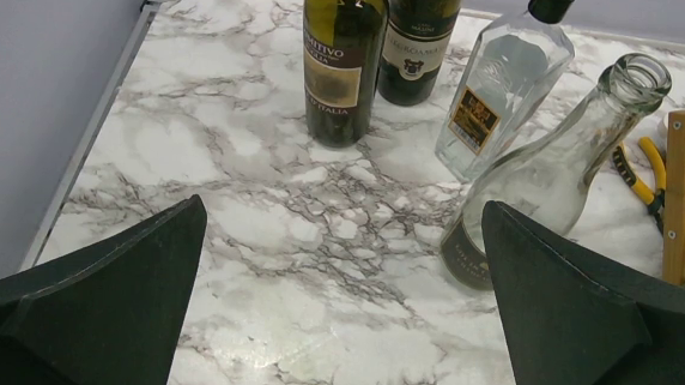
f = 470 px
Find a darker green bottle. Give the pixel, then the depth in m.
(423, 2), 0.441m
